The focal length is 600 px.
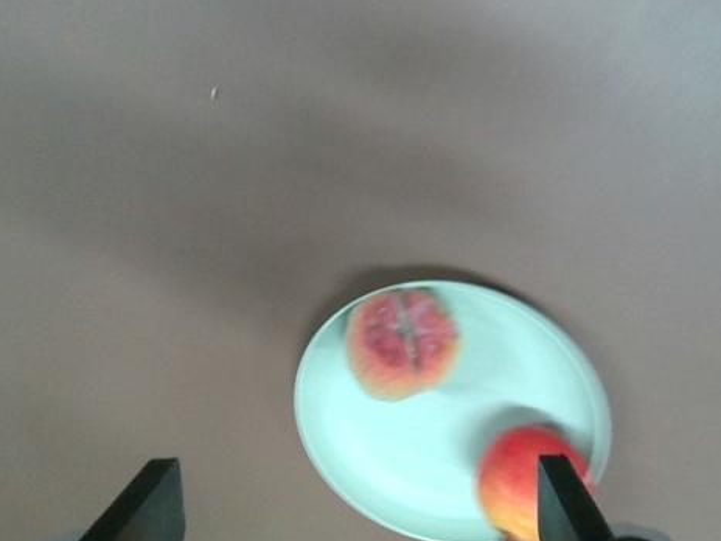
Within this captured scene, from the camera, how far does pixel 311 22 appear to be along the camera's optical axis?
1.261ft

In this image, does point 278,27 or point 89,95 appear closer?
point 278,27

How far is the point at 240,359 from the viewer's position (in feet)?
1.640

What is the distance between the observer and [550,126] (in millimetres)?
366

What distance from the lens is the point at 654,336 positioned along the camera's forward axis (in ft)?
1.300

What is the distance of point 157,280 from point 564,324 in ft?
1.039

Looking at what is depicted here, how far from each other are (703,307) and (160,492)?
0.361 metres

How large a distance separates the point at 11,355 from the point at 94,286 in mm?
129

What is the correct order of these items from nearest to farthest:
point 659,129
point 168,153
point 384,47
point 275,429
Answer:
point 659,129
point 384,47
point 168,153
point 275,429

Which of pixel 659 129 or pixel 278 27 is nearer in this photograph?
pixel 659 129

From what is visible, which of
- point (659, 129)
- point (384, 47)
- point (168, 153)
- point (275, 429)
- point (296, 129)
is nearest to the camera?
point (659, 129)

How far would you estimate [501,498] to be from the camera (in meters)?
0.388

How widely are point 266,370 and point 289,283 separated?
8.3 centimetres

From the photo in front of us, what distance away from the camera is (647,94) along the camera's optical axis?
34.3 cm

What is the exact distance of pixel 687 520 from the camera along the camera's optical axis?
1.446 ft

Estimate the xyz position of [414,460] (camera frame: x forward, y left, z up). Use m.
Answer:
(0.480, -0.043, -0.150)

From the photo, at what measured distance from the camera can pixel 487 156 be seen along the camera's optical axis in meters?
0.384

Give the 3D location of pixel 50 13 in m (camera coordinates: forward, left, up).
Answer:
(0.434, 0.221, 0.184)

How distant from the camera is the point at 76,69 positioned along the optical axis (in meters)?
0.445

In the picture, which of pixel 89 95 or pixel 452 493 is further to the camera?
pixel 452 493

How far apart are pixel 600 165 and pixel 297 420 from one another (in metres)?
0.287

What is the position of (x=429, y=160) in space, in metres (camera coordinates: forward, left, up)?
(0.396, -0.046, 0.073)

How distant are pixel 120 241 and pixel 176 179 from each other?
7.8 cm
